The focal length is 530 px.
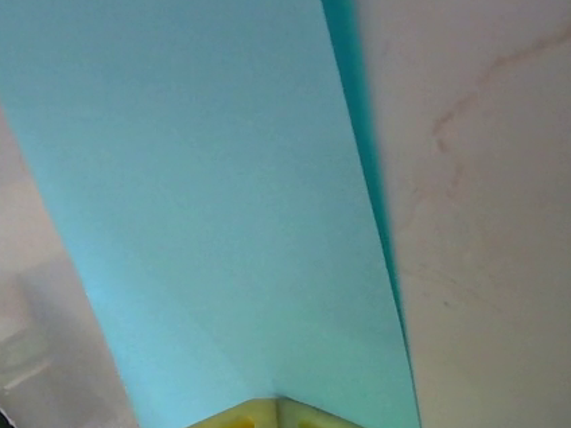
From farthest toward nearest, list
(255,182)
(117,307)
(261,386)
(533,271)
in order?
(117,307) → (261,386) → (255,182) → (533,271)

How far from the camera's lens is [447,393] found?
0.064 m

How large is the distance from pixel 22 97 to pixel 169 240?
0.055 metres

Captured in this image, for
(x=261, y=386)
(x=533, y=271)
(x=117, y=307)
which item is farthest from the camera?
(x=117, y=307)

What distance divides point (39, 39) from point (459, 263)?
89mm

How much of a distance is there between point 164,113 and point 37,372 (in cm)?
20.3

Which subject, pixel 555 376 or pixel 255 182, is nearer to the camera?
pixel 555 376

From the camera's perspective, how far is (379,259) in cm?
6.4

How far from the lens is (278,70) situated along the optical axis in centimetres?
6.3

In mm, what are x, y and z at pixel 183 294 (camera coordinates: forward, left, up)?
(101, 20, -15)

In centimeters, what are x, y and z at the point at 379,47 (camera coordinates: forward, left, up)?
(5.3, -0.9, 1.6)

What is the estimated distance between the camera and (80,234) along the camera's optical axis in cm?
12.8

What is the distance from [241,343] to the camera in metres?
0.093

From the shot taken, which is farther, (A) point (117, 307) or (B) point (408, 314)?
(A) point (117, 307)

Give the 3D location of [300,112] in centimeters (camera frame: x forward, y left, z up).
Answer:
(6.3, -0.2, 1.2)

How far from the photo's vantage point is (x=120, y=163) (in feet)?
0.320

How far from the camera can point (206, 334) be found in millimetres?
100

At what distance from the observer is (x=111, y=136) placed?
97mm

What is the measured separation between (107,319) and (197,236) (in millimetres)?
63

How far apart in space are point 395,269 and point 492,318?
0.012 m

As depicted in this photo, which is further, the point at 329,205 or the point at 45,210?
the point at 45,210

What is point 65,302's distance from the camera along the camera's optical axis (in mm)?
161
